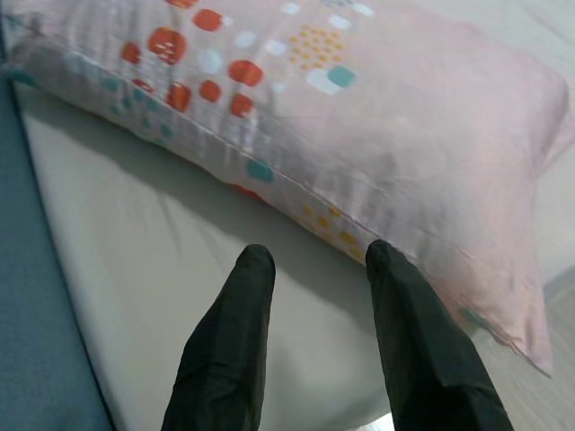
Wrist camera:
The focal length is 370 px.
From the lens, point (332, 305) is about 39 cm away.
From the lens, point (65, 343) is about 33 cm away.
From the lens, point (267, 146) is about 34 cm away.
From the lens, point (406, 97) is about 33 cm away.
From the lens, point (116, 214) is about 43 cm away.
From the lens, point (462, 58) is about 37 cm away.
